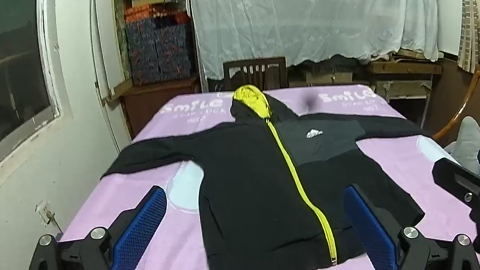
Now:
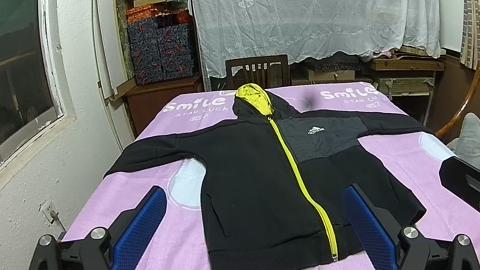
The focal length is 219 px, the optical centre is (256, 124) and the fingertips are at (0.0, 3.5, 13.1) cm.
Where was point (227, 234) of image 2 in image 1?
[225, 237]
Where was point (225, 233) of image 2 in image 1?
[224, 237]
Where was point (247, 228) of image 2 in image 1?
[245, 233]
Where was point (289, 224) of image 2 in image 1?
[287, 227]
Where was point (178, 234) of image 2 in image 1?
[177, 237]
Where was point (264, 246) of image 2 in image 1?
[264, 250]
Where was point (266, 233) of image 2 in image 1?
[265, 238]
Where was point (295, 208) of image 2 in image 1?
[293, 212]
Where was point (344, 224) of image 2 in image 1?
[343, 227]
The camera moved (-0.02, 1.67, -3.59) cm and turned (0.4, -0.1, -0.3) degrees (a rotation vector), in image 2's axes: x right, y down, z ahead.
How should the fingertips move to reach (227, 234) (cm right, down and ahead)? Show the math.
Match in image 1: (225, 237)
Lens distortion: too large to triangulate
Depth ≈ 28.7 cm
Right of the camera ≈ -4.3 cm
Down from the camera ≈ 15.9 cm
From the fingertips = (right, down, depth) − fingertips = (-4.3, 15.9, 28.7) − (0.0, 3.5, 13.1) = (-4.3, 12.4, 15.6) cm
If I closed now, would that point be between the fingertips? no
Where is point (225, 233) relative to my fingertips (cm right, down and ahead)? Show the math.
Match in image 1: (224, 237)
Lens distortion: too large to triangulate
Depth ≈ 28.8 cm
Right of the camera ≈ -4.5 cm
Down from the camera ≈ 15.9 cm
From the fingertips = (right, down, depth) − fingertips = (-4.5, 15.9, 28.8) − (0.0, 3.5, 13.1) = (-4.5, 12.4, 15.7) cm
If I closed now, would that point be between the fingertips? no
